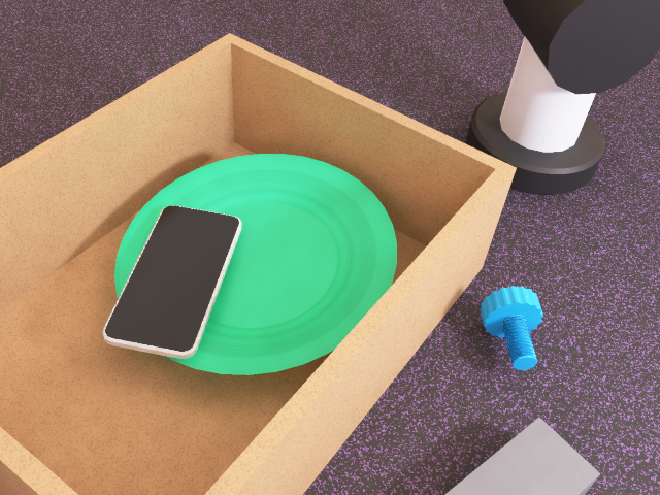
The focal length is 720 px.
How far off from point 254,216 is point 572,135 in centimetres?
33.3

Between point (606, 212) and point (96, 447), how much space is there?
52.3cm

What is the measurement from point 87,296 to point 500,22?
66.6cm

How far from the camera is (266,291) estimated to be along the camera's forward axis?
57.8cm

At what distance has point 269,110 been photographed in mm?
687

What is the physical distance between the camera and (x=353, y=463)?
1.693ft

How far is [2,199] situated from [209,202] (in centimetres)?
17.5

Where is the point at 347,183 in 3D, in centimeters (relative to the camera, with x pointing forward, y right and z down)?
(63.4, 1.5, -5.7)

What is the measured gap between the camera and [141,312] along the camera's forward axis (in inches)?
21.29

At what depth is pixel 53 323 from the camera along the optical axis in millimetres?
577

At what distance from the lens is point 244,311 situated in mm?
566

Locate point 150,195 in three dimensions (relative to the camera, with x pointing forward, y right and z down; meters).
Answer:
(0.673, -0.170, -0.049)

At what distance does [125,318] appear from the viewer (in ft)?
1.760

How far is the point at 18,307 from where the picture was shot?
58.5 centimetres

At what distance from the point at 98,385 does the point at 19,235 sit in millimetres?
133

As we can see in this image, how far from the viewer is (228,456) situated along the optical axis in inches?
20.06

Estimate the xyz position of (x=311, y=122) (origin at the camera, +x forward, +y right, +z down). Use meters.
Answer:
(0.661, -0.017, -0.116)
